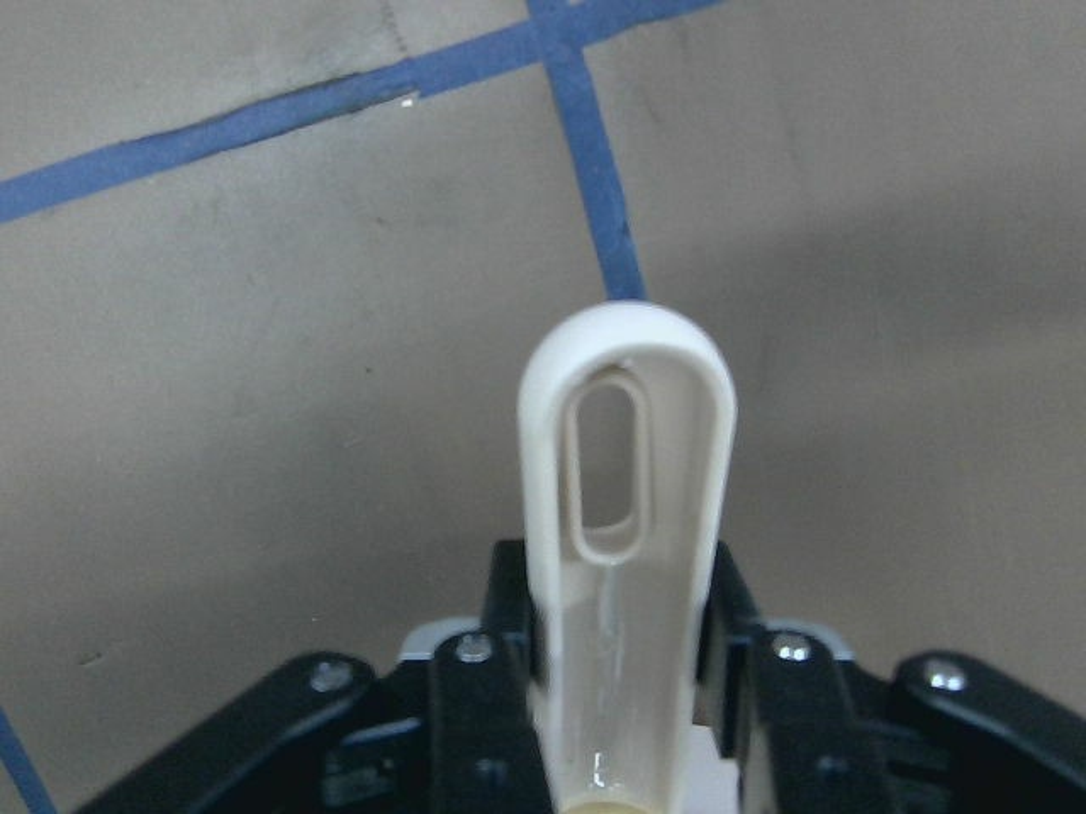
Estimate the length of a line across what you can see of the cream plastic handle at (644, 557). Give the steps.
True size ≈ 3.2 cm
Edge pixels: (528, 557), (711, 557)
Apparent size = 711 - 528 = 183 px
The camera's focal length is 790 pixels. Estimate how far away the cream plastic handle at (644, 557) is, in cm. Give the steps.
Depth = focal length · true size / apparent size = 790 · 3.2 / 183 = 13.8 cm
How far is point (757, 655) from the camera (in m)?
0.105
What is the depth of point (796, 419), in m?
0.213
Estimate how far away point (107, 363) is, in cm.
22.5
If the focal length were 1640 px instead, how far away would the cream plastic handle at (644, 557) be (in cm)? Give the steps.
Depth = focal length · true size / apparent size = 1640 · 3.2 / 183 = 28.7 cm
